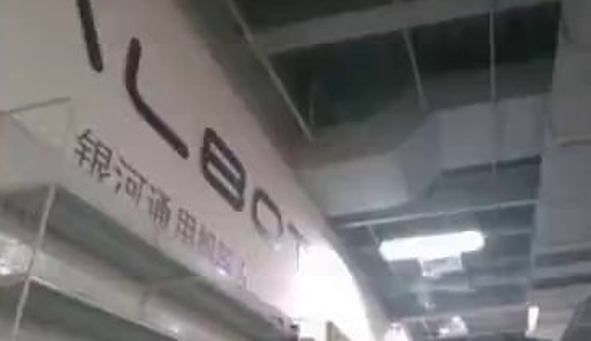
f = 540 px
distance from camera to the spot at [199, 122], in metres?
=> 3.841m.
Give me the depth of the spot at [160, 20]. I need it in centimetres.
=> 358.9cm.
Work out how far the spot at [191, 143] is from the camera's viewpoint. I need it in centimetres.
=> 368.5cm.
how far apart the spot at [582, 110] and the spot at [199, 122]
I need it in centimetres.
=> 285.3cm.
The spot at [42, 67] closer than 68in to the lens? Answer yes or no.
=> No.
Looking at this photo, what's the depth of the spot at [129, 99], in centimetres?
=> 312.1cm.
